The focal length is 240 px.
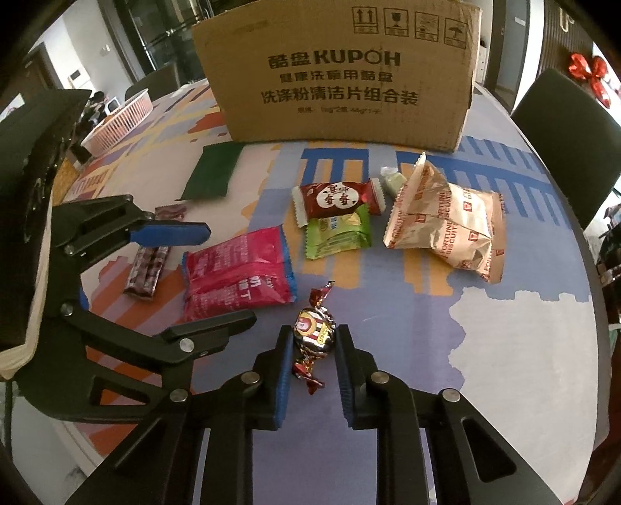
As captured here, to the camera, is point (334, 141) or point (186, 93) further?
point (186, 93)

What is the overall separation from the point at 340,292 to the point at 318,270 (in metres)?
0.02

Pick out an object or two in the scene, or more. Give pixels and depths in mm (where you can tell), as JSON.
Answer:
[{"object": "pink basket", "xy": [120, 121]}, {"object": "twist-wrapped candy", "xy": [313, 330], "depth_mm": 109}, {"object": "cardboard box", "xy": [338, 74], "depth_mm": 141}]

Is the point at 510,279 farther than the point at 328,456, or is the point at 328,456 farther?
the point at 510,279

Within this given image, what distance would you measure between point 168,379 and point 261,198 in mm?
150

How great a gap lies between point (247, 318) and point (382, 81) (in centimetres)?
19.3

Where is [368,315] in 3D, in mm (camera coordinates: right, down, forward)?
(31, 27, 131)

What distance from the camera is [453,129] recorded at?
0.16 metres

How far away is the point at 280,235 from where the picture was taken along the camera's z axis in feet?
0.51

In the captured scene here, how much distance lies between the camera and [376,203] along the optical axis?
0.490ft

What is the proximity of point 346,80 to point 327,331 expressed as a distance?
0.594ft

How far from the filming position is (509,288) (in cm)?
12.1

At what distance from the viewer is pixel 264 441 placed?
10.5 cm

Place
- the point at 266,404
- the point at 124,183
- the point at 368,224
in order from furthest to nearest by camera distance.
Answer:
the point at 124,183
the point at 368,224
the point at 266,404

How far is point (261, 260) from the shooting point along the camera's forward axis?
14.0 cm

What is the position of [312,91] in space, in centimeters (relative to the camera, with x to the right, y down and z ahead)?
(-0.1, -14.6, 16.0)

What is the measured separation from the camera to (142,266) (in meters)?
0.17

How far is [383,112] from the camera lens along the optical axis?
16.5 cm
